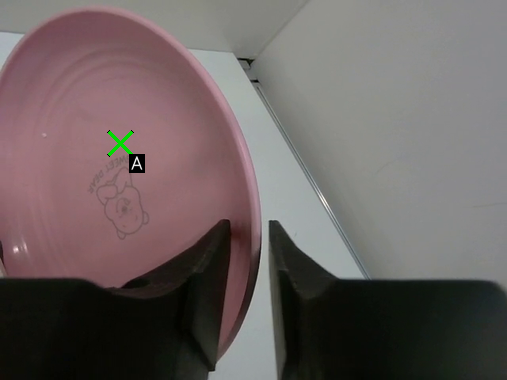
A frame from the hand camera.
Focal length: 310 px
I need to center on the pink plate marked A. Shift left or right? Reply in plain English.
Going by the photo, left.
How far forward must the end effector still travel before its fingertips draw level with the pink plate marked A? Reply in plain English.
Approximately 51 millimetres.
